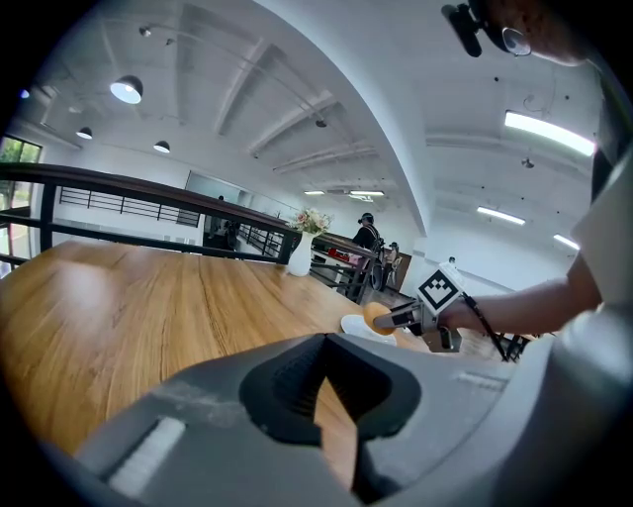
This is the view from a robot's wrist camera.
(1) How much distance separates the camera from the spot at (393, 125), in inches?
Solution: About 50.5 inches from the camera.
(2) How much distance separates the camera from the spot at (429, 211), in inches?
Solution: About 143.5 inches from the camera.
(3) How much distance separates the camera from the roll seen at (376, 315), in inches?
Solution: About 12.8 inches from the camera.
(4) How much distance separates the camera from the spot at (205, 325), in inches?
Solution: About 8.3 inches from the camera.
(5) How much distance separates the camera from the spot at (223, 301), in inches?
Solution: About 11.8 inches from the camera.
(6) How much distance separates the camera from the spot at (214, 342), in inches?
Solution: About 7.4 inches from the camera.
